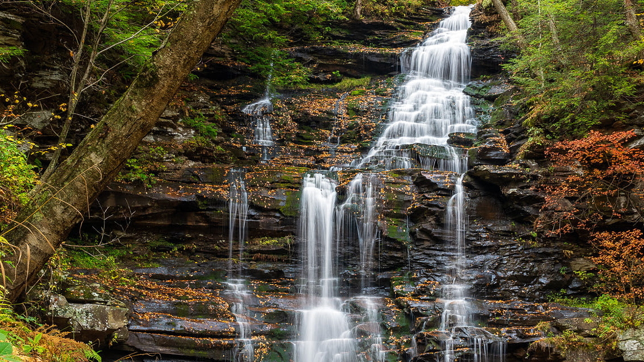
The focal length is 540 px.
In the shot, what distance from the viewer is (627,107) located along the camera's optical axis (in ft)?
42.6

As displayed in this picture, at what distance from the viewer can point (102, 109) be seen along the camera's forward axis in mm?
14867

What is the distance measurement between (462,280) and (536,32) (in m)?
8.09

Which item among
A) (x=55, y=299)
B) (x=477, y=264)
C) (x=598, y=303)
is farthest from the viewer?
(x=477, y=264)

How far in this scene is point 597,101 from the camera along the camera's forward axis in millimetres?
13262

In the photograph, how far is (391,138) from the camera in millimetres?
16891

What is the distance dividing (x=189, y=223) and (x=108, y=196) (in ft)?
6.14

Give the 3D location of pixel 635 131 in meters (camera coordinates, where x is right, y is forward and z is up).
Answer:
(7.70, 12.46, 1.22)

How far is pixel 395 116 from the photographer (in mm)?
17728

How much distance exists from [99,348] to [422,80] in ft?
45.9

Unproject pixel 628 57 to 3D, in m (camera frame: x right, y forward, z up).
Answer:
(7.82, 13.06, 3.18)

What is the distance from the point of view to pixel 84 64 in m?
13.9

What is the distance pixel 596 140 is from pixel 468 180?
349 cm

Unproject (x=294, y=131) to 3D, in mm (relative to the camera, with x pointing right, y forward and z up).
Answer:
(-788, 17641, 1542)

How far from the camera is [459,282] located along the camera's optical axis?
12.8 metres

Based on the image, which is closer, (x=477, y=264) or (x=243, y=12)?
(x=477, y=264)

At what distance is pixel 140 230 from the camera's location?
13.9m

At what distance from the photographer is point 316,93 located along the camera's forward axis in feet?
64.1

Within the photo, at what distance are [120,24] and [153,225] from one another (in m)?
4.73

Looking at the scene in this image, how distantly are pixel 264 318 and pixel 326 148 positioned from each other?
7.05m

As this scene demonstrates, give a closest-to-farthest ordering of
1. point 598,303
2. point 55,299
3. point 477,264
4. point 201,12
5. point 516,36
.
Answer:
point 201,12 → point 55,299 → point 598,303 → point 477,264 → point 516,36

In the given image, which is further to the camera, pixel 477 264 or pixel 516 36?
pixel 516 36

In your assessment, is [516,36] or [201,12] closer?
[201,12]
